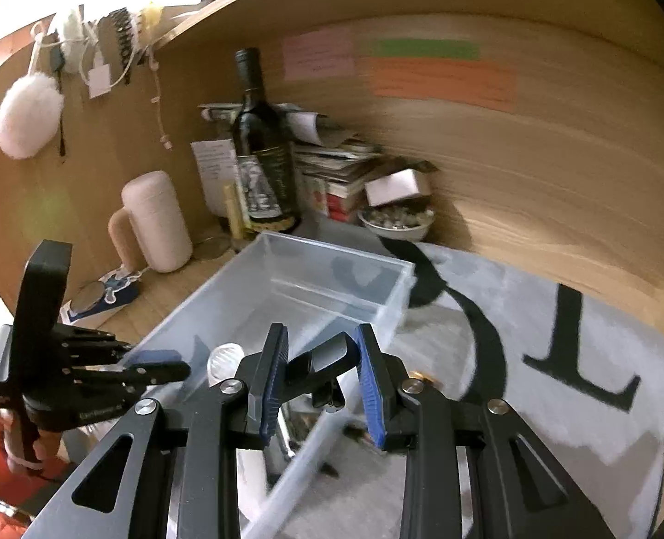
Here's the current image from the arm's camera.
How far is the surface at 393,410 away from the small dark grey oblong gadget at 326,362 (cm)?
4 cm

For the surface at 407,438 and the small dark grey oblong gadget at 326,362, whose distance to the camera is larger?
The small dark grey oblong gadget at 326,362

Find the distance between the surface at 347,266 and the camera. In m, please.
0.27 m

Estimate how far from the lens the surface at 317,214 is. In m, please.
0.41 m

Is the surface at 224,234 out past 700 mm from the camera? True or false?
False

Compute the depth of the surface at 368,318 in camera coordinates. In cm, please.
29 cm

